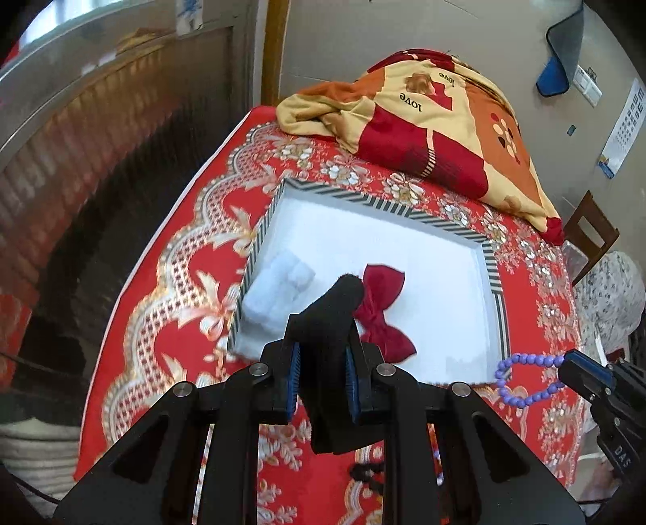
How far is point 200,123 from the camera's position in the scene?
1.472 ft

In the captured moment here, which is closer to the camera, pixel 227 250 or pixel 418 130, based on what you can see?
pixel 227 250

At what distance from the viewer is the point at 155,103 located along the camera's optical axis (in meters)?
0.28

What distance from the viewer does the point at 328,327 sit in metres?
0.10

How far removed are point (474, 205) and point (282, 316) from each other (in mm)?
444

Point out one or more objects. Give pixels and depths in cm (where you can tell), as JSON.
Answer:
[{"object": "purple bead bracelet", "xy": [521, 380]}, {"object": "red bow", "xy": [379, 309], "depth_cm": 25.3}]

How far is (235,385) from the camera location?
0.07 metres

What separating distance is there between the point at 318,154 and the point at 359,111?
12.6 cm

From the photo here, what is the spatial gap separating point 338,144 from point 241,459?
482mm

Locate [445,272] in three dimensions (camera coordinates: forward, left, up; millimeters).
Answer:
(324, -179, -12)

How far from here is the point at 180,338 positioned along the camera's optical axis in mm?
225

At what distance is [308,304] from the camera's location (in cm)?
26.7

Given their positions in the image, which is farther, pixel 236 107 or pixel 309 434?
pixel 236 107

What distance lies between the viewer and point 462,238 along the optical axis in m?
0.35

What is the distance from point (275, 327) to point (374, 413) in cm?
16.2

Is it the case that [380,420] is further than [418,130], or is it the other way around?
[418,130]

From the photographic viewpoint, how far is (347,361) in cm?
9.4

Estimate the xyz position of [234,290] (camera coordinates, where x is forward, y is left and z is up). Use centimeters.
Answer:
(26.3, 9.4, -2.9)
